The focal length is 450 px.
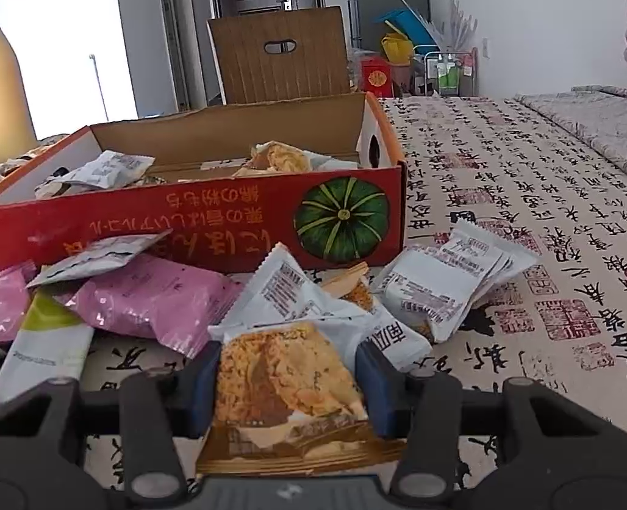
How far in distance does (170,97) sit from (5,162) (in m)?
2.960

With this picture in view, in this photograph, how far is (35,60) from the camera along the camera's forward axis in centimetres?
246.4

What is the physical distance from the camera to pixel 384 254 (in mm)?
288

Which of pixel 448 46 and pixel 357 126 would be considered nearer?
pixel 357 126

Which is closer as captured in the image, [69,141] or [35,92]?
[69,141]

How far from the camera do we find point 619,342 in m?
0.206

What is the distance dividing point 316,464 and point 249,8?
493.4cm

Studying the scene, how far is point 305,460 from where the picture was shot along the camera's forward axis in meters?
0.102

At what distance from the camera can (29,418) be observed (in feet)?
0.231

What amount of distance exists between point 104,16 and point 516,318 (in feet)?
9.726

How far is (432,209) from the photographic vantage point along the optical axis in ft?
1.188

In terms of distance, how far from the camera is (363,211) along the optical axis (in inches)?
10.70

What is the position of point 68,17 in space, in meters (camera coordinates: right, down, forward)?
(-1.565, -1.534, 2.328)

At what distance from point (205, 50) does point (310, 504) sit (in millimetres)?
4605

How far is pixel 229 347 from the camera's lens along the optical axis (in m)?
0.123

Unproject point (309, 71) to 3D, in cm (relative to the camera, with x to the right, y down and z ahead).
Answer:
(-0.8, -52.5, 123.3)

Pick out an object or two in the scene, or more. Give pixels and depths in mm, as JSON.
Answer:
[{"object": "crispy cake", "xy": [284, 366], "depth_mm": 118}]

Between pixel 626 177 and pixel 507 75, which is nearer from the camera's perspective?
pixel 626 177
